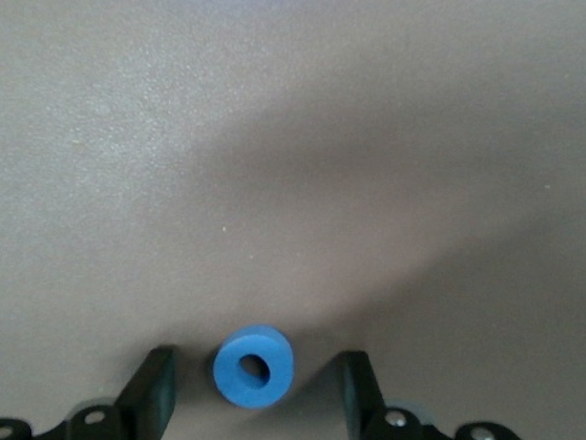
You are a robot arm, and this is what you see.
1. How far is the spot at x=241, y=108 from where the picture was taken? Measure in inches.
approximately 5.6 inches
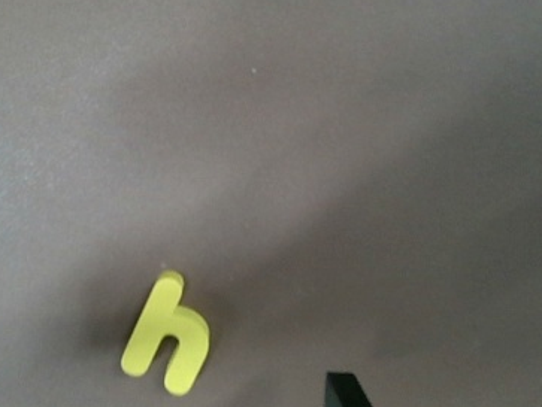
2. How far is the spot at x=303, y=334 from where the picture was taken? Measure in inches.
approximately 7.3 inches
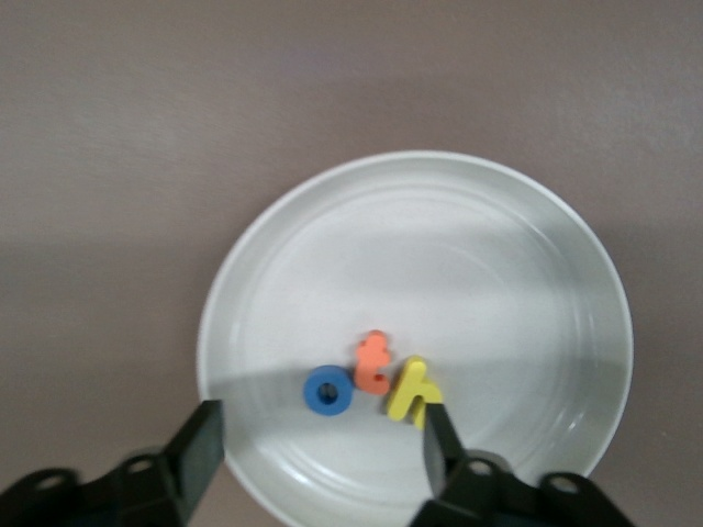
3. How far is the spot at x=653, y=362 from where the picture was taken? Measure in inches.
approximately 8.6 inches
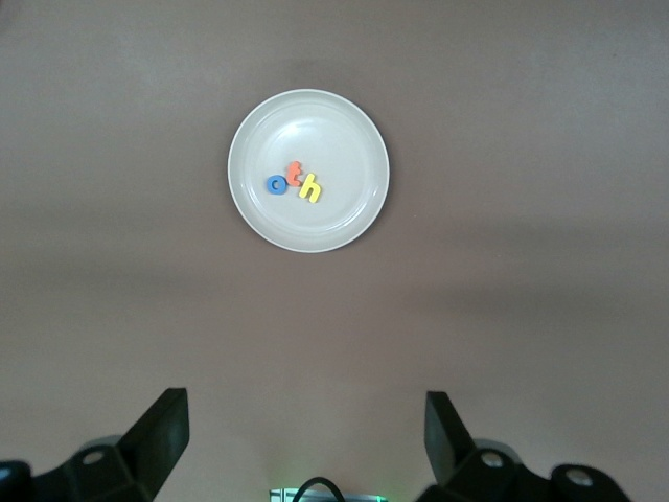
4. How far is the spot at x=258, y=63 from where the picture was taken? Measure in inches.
approximately 19.1 inches
